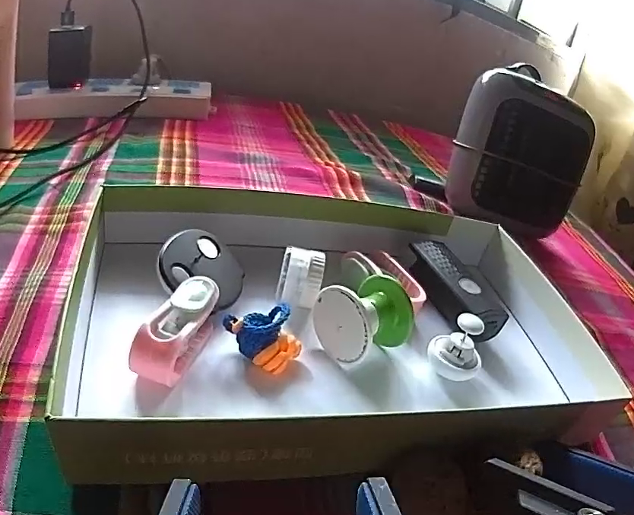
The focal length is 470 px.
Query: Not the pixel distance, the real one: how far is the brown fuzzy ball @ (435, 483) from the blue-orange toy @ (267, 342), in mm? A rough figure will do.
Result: Approximately 82 mm.
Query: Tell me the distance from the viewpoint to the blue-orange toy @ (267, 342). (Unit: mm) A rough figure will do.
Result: Approximately 178 mm.
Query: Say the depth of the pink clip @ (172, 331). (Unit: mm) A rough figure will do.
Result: Approximately 166 mm.
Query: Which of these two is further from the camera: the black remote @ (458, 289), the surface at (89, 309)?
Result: The black remote @ (458, 289).
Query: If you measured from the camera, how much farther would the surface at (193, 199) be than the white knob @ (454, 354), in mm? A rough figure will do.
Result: Approximately 35 mm.
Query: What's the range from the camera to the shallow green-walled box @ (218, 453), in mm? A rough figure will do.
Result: Approximately 125 mm.
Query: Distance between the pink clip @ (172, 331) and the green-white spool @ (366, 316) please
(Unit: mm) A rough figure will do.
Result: Approximately 74 mm.
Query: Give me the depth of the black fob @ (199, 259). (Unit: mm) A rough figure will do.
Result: Approximately 204 mm.
